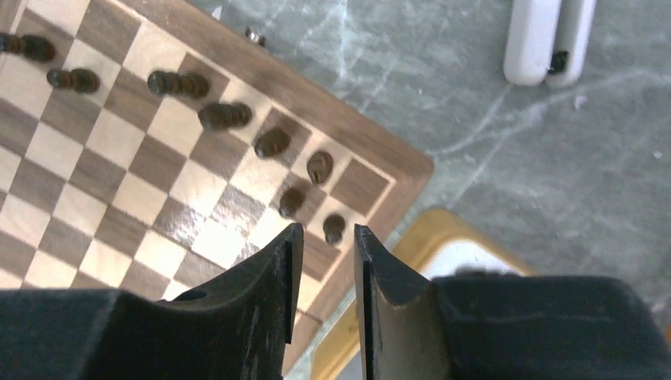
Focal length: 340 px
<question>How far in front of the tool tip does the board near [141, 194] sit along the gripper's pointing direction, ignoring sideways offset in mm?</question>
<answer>65</answer>
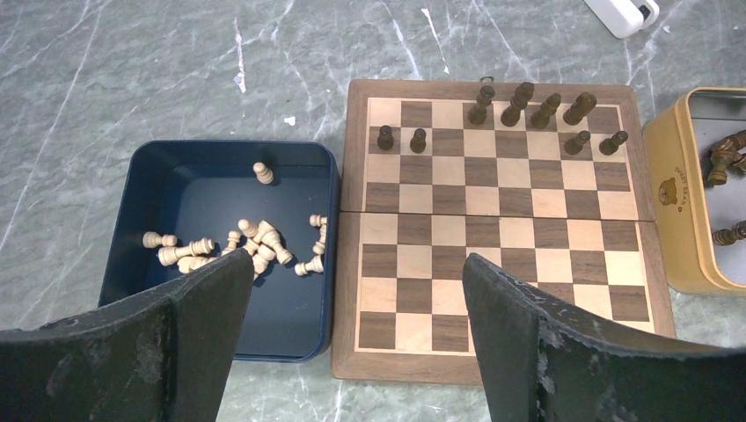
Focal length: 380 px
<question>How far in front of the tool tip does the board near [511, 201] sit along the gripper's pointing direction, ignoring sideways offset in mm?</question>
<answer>150</answer>
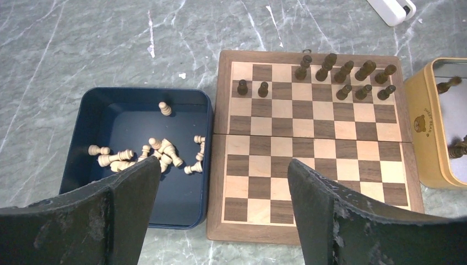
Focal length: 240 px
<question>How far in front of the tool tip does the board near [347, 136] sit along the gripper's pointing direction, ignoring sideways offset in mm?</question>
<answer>135</answer>
